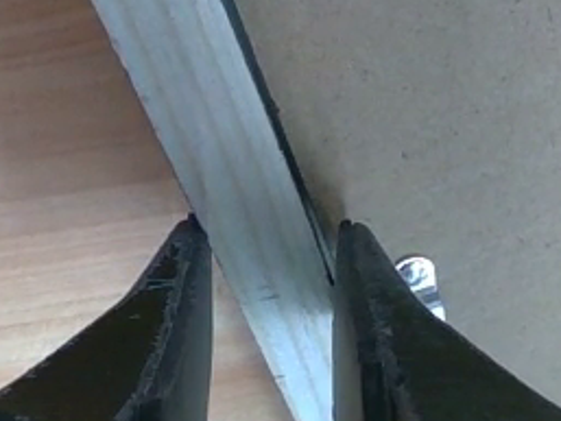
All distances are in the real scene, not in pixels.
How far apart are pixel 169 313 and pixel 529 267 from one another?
91mm

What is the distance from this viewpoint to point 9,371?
0.174m

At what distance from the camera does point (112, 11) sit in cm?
12.3

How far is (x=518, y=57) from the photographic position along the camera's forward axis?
14.8 centimetres

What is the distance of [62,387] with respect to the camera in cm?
8.5

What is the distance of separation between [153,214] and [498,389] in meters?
0.084

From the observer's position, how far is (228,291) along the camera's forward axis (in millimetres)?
171

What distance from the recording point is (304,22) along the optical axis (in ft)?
0.457

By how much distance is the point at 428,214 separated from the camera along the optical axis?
0.164 metres

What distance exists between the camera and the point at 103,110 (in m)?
0.145

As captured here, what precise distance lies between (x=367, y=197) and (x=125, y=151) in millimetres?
41

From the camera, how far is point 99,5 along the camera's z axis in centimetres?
12.2

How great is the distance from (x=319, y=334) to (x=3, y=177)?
0.194ft

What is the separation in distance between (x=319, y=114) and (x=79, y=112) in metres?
0.037

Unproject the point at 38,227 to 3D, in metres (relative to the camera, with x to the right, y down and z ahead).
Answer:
(-0.040, 0.003, 0.156)

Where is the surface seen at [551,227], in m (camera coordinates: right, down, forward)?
(0.048, 0.003, 0.170)

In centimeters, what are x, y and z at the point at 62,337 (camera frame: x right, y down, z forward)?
(-3.9, 2.2, 17.1)

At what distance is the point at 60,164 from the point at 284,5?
0.144ft
